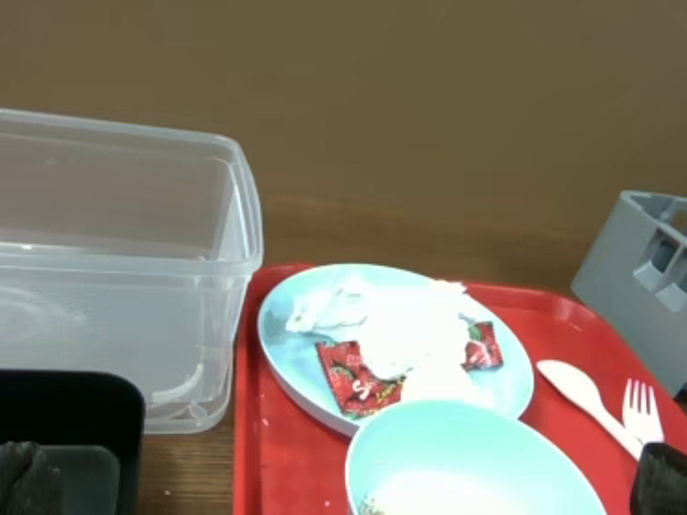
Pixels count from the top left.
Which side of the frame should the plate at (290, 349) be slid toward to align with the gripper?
right
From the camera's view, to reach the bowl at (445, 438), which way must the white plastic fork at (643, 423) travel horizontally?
left
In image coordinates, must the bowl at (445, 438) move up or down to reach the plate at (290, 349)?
up
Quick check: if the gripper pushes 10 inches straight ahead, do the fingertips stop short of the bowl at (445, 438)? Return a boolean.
false
